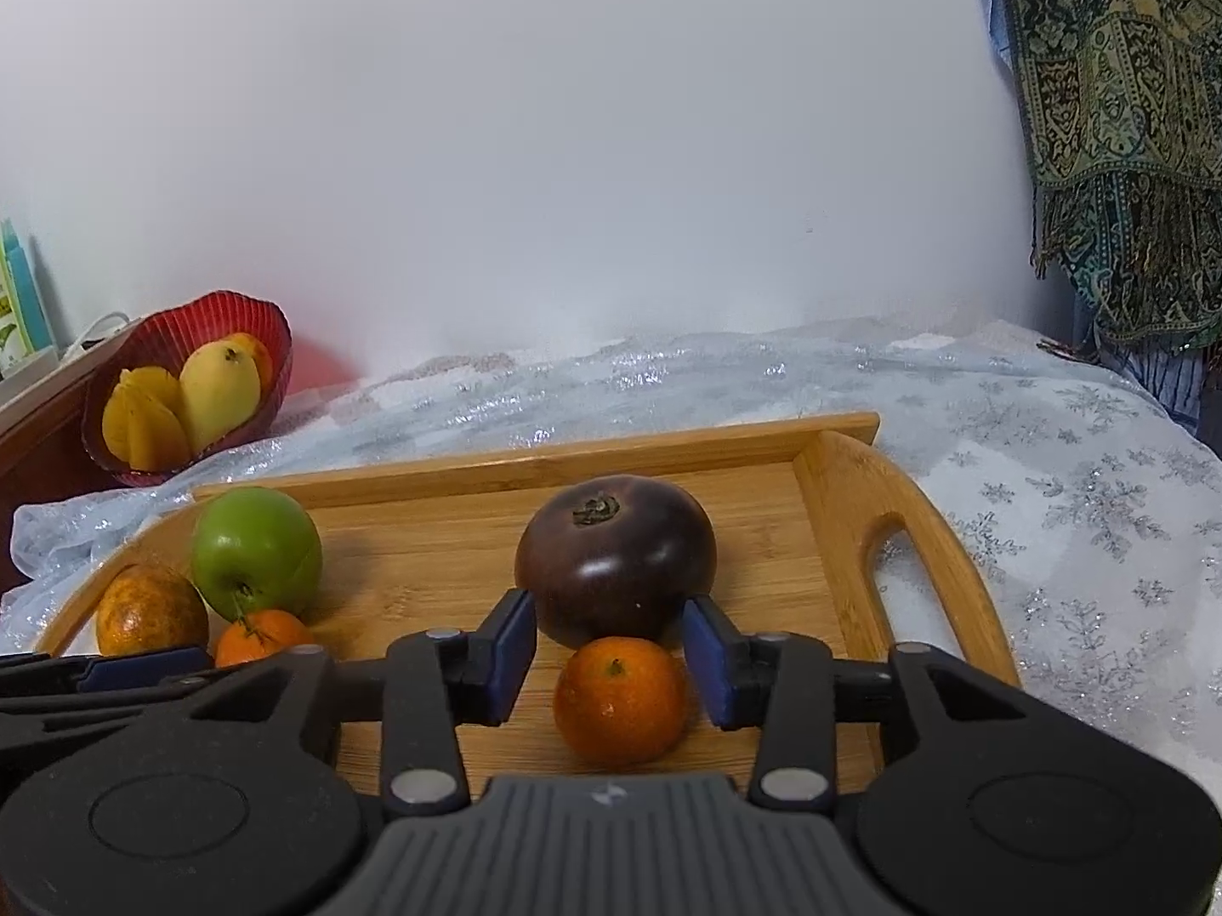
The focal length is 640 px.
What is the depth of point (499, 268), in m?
0.574
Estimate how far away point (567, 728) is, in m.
0.162
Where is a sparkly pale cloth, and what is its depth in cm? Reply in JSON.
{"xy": [1088, 505], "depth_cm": 23.3}
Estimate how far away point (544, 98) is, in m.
0.496
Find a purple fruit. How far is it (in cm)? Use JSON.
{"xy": [616, 560], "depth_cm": 18.5}
